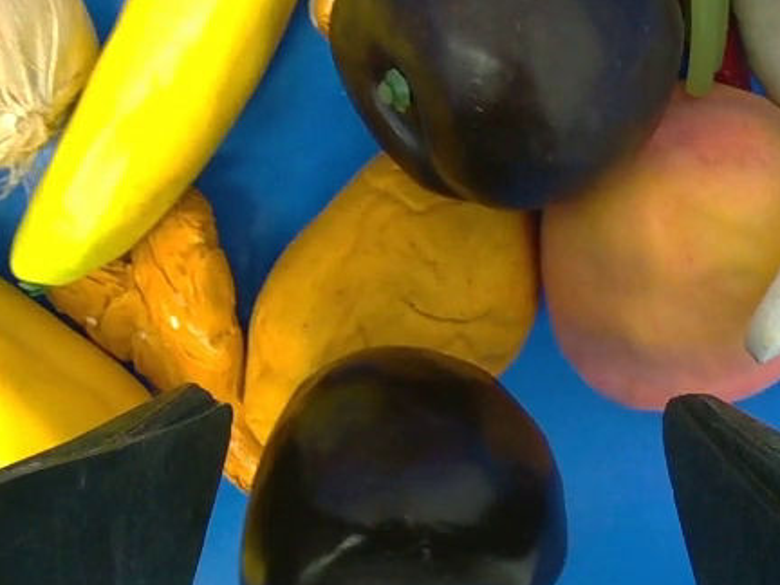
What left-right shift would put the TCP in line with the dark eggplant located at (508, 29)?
right: 11 millimetres
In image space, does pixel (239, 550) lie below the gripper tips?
yes
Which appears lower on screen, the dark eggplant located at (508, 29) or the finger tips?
the finger tips
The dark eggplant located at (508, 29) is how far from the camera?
125 millimetres
